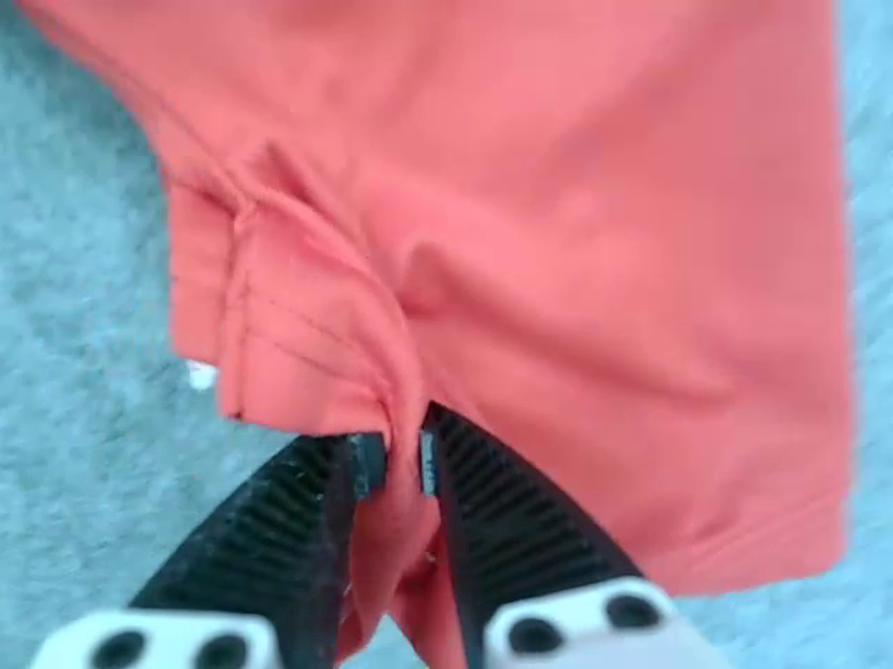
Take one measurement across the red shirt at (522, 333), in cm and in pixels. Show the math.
True size: about 17.0 cm
Edges: (173, 333), (847, 333)
Size in pixels = 847 - 173 = 674 px
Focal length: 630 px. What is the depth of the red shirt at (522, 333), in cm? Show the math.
Distance = focal length * true size / size in pixels = 630 * 17.0 / 674 = 15.9 cm
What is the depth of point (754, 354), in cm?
16.9
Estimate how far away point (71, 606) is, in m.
0.183
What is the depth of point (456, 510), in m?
0.100
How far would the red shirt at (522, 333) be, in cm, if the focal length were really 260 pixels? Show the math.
Distance = focal length * true size / size in pixels = 260 * 17.0 / 674 = 6.6 cm
